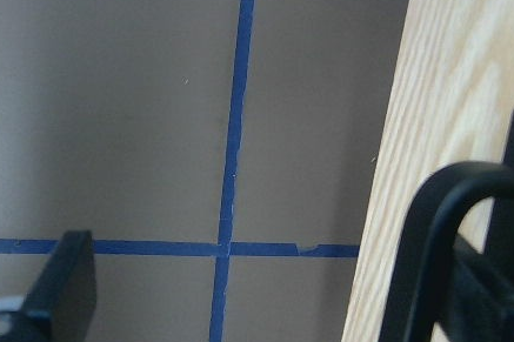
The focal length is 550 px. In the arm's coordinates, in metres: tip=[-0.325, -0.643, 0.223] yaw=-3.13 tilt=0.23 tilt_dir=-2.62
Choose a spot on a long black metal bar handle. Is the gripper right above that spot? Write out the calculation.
Long black metal bar handle: at (419, 285)
Where the gripper would land: (178, 139)
Error right in the picture ≈ 0.031 m
Error up in the picture ≈ -0.001 m
Picture right, in the arm's axes = (cos(yaw), sin(yaw)) = (cos(-3.13), sin(-3.13)) = (-1.000, -0.012)
Picture up, in the arm's axes = (-sin(yaw), cos(yaw)) = (0.012, -1.000)
Move = error right × picture right + error up × picture up = 0.031 × (-1.000, -0.012) + (-0.001) × (0.012, -1.000) = (-0.031, 0.001) m
New position = tip + move = (-0.325, -0.643) + (-0.031, 0.001) = (-0.356, -0.642) m
Length of the move = √((-0.031)² + 0.001²) = 0.031 m
Lined up (within 0.02 m)? 0.031 ≥ 0.02, so no
